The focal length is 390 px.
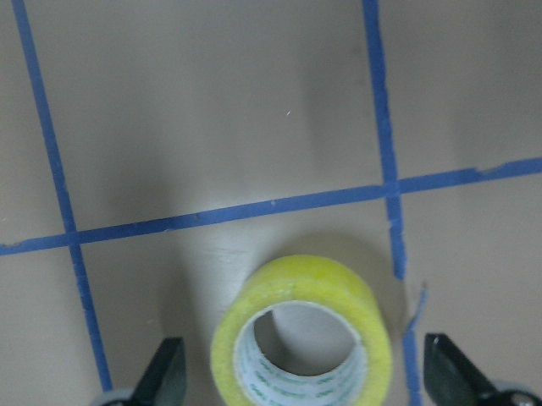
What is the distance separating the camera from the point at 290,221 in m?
0.28

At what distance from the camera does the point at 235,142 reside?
273mm

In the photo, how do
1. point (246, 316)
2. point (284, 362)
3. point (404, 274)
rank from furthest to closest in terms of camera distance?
point (284, 362), point (404, 274), point (246, 316)

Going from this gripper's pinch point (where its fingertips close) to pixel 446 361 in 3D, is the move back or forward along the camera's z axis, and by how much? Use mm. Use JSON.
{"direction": "back", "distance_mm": 34}

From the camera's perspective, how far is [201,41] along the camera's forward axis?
26.4 centimetres

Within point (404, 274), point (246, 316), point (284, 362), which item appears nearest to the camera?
point (246, 316)

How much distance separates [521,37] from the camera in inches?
9.29

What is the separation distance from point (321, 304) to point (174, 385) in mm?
122

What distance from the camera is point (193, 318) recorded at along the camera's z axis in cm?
30.3

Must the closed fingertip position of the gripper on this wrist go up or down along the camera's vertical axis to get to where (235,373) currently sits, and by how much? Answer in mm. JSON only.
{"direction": "down", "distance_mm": 52}

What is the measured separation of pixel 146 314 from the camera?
12.13 inches

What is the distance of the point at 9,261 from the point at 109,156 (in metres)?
0.13

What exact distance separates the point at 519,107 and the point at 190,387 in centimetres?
31.0

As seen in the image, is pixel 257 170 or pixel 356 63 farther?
pixel 257 170

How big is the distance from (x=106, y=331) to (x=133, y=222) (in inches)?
3.78

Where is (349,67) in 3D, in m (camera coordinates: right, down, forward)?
(0.050, -0.089, 0.253)

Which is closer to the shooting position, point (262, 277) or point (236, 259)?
point (262, 277)

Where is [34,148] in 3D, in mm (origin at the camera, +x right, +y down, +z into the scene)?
(-179, -42, 296)

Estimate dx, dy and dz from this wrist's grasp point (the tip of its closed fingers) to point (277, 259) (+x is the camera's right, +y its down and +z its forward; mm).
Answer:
(-8, -18, 121)

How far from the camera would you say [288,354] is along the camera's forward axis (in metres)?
0.30

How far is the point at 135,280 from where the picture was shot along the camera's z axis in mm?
304

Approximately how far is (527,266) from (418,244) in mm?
71

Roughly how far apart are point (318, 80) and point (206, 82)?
76mm

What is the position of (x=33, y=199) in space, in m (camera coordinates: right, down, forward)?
(-0.185, -0.004, 0.304)

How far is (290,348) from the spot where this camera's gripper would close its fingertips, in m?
0.15

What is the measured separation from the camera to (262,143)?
0.887 ft

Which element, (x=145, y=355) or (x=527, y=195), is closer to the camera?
(x=527, y=195)
